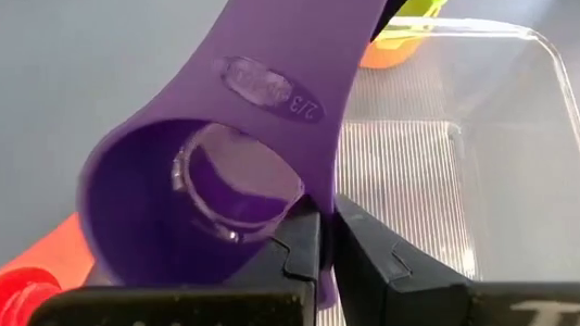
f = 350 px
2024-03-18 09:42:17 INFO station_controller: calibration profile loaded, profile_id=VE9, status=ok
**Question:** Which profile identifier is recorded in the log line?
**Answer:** The recorded profile identifier is VE9.

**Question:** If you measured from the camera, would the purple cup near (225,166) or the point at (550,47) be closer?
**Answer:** purple cup near (225,166)

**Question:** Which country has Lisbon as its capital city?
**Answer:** Portugal.

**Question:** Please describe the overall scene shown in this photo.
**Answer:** A black gripper is holding a purple scoop-like object with an embossed oval marking, close to the camera. A clear container with a ribbed base is on the right, over a grey surface. A red-orange item is at the lower left, and yellow-green and orange items are near the top.

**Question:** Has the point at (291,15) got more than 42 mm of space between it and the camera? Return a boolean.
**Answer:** True

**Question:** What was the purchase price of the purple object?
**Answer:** The photo does not show what the purple object cost, so I cannot tell.

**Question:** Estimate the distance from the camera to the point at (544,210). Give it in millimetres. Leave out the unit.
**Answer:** 255

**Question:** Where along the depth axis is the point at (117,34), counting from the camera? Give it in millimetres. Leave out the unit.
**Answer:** 310

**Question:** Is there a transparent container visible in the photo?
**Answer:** Yes, there is.

